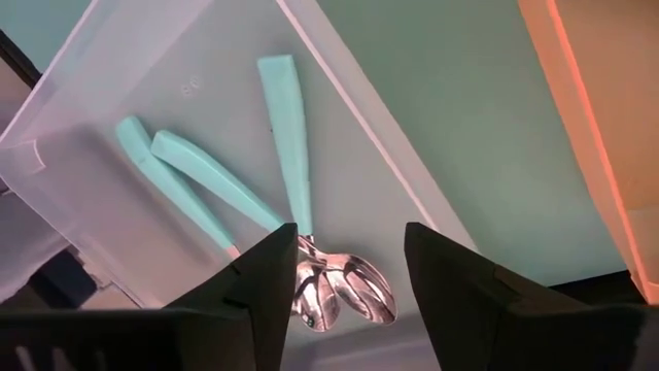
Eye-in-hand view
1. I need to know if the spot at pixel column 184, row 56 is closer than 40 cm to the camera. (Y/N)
Y.
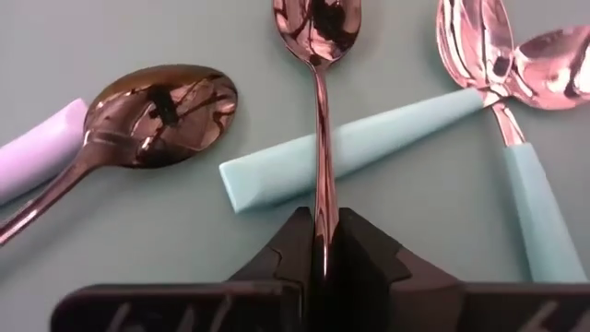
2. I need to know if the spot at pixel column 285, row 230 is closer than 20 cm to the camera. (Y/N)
Y.
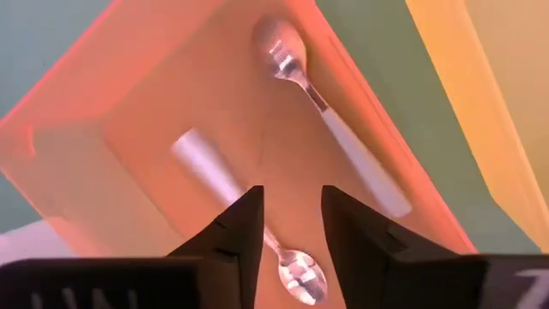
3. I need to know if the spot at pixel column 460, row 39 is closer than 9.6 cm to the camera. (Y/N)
N.
